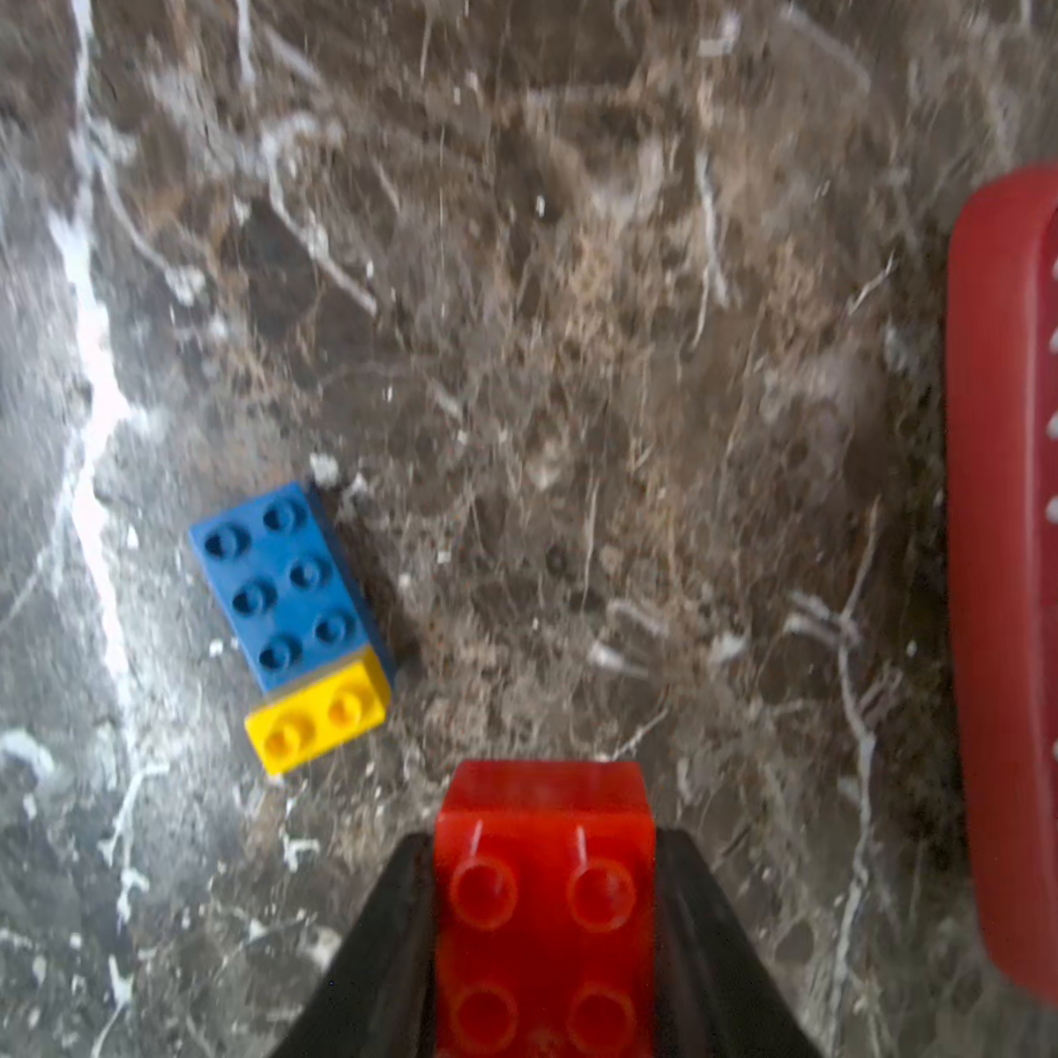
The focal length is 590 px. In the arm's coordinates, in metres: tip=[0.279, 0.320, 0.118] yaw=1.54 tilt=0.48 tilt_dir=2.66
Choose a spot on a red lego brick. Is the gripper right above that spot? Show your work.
Red lego brick: at (545, 828)
Where the gripper would land: (550, 864)
Offset right in the image ≈ -0.003 m
Offset up in the image ≈ 0.011 m
Image right, in the arm's axes = (cos(yaw), sin(yaw)) = (cos(1.54), sin(1.54)) = (0.031, 1.000)
Image up, in the arm's axes = (-sin(yaw), cos(yaw)) = (-1.000, 0.031)
Move = offset right * image right + offset up * image up = -0.003 * (0.031, 1.000) + 0.011 * (-1.000, 0.031) = (-0.011, -0.003) m
Goal = tip + move = (0.279, 0.320) + (-0.011, -0.003) = (0.268, 0.317) m
Length of the move = sqrt((-0.011)^2 + (-0.003)^2) = 0.011 m
Lined up (within 0.02 m)? 0.011 < 0.02, so yes
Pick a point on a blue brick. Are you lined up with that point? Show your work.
Blue brick: at (269, 553)
Where the gripper would land: (550, 864)
Offset right in the image ≈ -0.061 m
Offset up in the image ≈ 0.040 m
Image right, in the arm's axes = (cos(yaw), sin(yaw)) = (cos(1.54), sin(1.54)) = (0.031, 1.000)
Image up, in the arm's axes = (-sin(yaw), cos(yaw)) = (-1.000, 0.031)
Move = offset right * image right + offset up * image up = -0.061 * (0.031, 1.000) + 0.040 * (-1.000, 0.031) = (-0.042, -0.060) m
Goal = tip + move = (0.279, 0.320) + (-0.042, -0.060) = (0.237, 0.260) m
Length of the move = sqrt((-0.042)^2 + (-0.060)^2) = 0.073 m
Lined up (within 0.02 m)? 0.073 >= 0.02, so no
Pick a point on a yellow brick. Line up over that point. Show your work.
Yellow brick: at (339, 703)
Where the gripper would land: (550, 864)
Offset right in the image ≈ -0.040 m
Offset up in the image ≈ 0.006 m
Image right, in the arm's axes = (cos(yaw), sin(yaw)) = (cos(1.54), sin(1.54)) = (0.031, 1.000)
Image up, in the arm's axes = (-sin(yaw), cos(yaw)) = (-1.000, 0.031)
Move = offset right * image right + offset up * image up = -0.040 * (0.031, 1.000) + 0.006 * (-1.000, 0.031) = (-0.007, -0.040) m
Goal = tip + move = (0.279, 0.320) + (-0.007, -0.040) = (0.272, 0.280) m
Length of the move = sqrt((-0.007)^2 + (-0.040)^2) = 0.041 m
Lined up to begin with (within 0.02 m)? 0.041 >= 0.02, so no
